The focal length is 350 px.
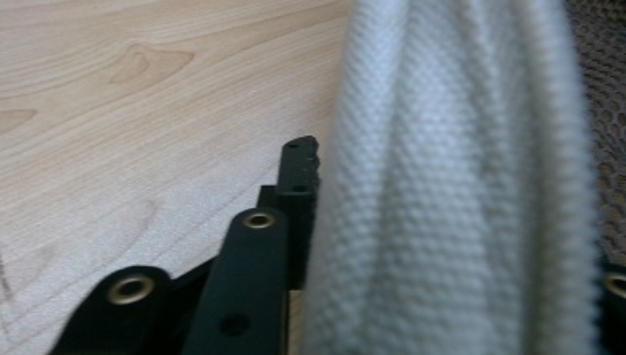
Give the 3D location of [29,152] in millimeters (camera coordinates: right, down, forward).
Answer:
(-101, -9, 124)

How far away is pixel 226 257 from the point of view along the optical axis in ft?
0.220

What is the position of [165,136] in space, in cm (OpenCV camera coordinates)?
(-5.8, -1.6, 13.8)

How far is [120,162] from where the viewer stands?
0.423 feet

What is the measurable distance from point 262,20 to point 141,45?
0.205ft

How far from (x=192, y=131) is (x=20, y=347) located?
3.38 inches

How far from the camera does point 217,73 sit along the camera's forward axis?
0.160m

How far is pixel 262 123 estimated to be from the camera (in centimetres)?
15.1

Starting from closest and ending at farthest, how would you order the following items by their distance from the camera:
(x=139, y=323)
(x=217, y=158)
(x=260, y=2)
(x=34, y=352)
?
(x=139, y=323) < (x=34, y=352) < (x=217, y=158) < (x=260, y=2)

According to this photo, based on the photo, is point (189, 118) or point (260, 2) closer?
point (189, 118)

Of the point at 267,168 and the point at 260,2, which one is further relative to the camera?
the point at 260,2

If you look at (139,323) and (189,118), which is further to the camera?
(189,118)

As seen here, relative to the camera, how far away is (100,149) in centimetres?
13.0

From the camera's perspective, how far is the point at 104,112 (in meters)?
0.138

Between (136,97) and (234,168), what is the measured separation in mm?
53

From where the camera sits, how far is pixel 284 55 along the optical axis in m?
0.176

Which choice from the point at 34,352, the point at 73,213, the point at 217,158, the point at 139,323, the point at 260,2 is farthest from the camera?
the point at 260,2

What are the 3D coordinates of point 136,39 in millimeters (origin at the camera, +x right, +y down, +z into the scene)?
(-82, -64, 161)

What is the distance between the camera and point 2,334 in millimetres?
96

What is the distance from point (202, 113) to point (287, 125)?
0.119 feet

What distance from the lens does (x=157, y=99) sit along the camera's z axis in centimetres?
14.6

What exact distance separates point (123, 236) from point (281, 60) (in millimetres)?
107
